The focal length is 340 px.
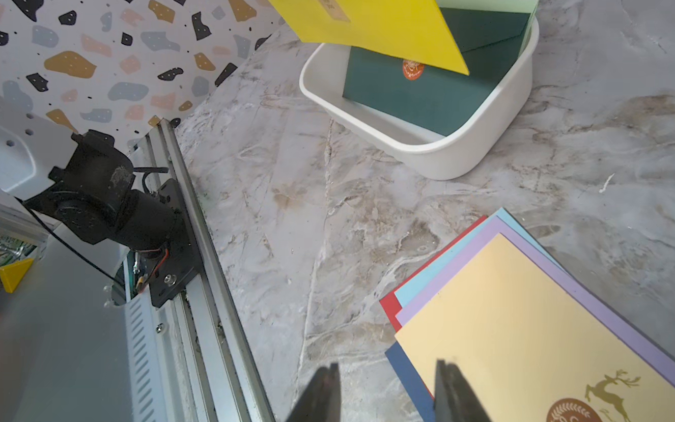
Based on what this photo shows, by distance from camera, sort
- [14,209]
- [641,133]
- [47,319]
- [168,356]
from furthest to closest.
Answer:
[14,209] > [47,319] > [168,356] > [641,133]

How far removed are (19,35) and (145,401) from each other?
559mm

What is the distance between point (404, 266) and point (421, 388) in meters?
0.087

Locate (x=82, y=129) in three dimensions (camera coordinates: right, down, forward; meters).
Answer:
(-0.455, -0.142, 0.687)

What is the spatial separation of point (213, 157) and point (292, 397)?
36.9cm

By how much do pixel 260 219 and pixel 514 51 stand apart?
1.034 ft

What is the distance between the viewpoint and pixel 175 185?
1.820 ft

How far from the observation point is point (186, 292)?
444 mm

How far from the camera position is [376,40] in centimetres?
24.8

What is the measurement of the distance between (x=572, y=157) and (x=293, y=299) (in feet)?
0.895

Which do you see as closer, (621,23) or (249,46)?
(621,23)

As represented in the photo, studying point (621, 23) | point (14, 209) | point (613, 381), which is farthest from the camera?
point (14, 209)

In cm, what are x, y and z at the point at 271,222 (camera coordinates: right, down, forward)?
(-7.3, 1.1, 41.2)

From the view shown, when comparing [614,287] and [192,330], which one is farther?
[192,330]

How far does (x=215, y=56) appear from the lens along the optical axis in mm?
705

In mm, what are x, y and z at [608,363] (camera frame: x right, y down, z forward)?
(160, 84, 187)

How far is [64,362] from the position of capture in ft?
1.626

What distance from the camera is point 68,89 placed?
64.7 centimetres

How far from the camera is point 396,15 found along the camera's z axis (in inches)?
8.01

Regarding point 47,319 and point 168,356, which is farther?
point 47,319

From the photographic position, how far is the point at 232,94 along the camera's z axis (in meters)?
0.621

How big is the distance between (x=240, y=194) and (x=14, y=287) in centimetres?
49.9

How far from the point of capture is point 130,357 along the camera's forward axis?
1.417 feet
